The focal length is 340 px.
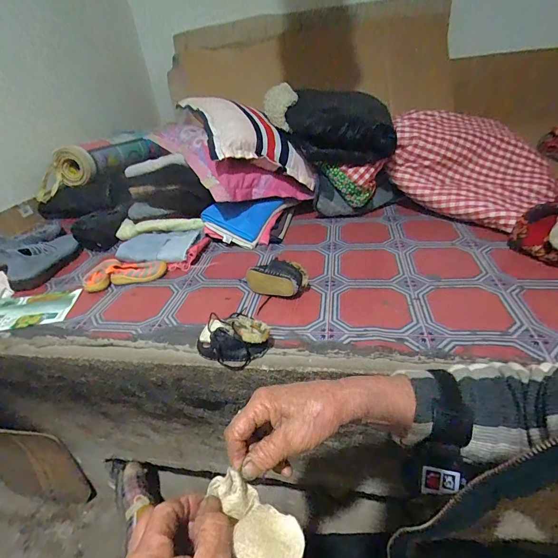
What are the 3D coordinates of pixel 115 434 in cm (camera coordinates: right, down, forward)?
(-38.4, 36.5, 79.9)

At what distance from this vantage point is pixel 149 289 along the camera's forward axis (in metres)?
0.80

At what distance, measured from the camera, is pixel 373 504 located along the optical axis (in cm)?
87.3

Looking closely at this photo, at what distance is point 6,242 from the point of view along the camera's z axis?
3.063ft

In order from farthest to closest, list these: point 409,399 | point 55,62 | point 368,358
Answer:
1. point 55,62
2. point 368,358
3. point 409,399

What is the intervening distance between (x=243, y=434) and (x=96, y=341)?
464 millimetres

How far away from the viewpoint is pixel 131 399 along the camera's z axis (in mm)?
684

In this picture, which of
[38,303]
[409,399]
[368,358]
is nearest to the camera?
[409,399]

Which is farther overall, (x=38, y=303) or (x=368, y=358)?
(x=38, y=303)

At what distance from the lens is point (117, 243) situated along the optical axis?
1.05 meters

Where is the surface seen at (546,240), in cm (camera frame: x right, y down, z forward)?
(56.2, -8.0, 71.7)

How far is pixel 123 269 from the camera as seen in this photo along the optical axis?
0.84m

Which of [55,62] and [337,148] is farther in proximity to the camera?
[55,62]

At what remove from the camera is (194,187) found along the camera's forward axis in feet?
3.12

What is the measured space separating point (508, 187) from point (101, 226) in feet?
3.91

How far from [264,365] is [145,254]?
51.5 cm

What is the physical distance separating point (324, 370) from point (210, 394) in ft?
0.74

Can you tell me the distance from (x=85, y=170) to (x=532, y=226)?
1363mm

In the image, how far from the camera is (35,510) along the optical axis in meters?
0.98

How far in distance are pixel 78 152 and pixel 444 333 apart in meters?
1.25

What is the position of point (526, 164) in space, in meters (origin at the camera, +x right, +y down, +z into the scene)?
(0.731, -0.337, 1.005)

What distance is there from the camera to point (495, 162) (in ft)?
3.26

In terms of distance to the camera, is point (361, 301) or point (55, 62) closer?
point (361, 301)
